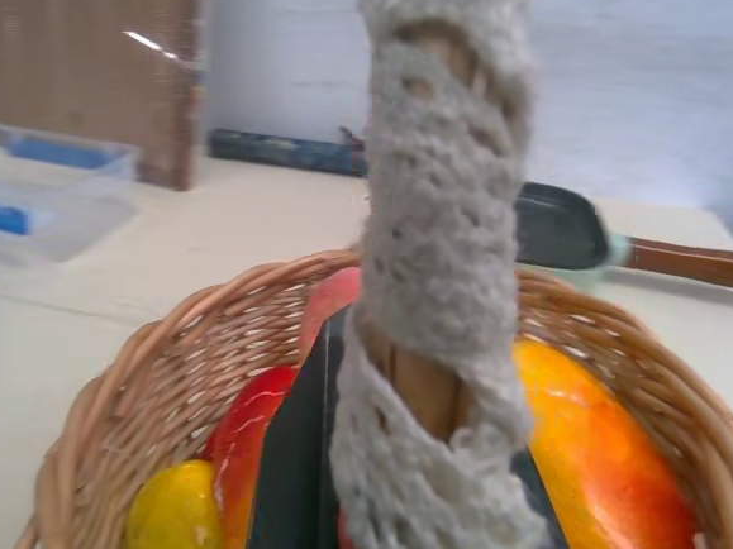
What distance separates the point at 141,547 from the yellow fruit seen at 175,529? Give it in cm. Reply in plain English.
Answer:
Best guess: 1.3 centimeters.
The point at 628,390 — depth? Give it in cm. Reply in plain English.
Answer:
Looks like 18.2 centimeters.
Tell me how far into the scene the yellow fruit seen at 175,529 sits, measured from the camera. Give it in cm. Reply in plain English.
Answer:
The depth is 14.3 centimeters.
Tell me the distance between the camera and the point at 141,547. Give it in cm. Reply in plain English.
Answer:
Somewhere near 14.4 centimeters.
